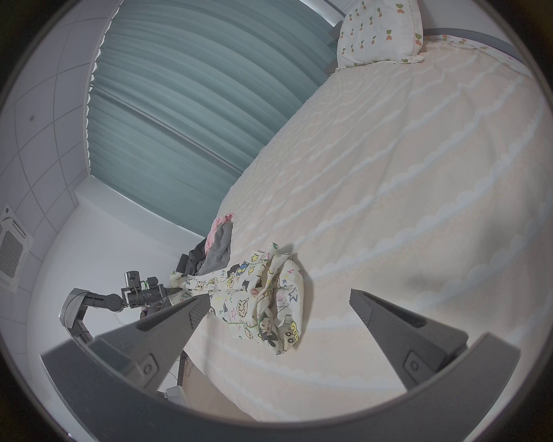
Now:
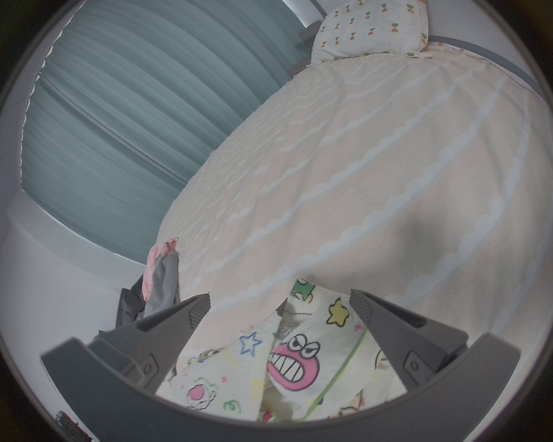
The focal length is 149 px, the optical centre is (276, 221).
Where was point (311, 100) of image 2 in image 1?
[321, 118]
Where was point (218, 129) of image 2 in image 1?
[266, 128]
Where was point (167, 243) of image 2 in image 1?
[226, 216]
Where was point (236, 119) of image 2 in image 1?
[282, 119]
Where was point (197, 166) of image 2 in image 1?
[250, 159]
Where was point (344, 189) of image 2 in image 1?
[306, 189]
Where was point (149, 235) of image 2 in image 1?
[210, 212]
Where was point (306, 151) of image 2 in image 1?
[302, 165]
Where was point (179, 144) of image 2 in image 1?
[235, 141]
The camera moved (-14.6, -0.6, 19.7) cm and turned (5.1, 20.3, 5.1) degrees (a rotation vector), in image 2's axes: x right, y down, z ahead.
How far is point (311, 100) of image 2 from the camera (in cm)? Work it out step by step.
Match in image 1: (321, 118)
Lens distortion: too large to triangulate
Depth by eye ≈ 34.6 cm
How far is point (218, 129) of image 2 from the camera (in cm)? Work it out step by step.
Match in image 1: (266, 128)
Lens distortion: too large to triangulate
Depth by eye ≈ 106.4 cm
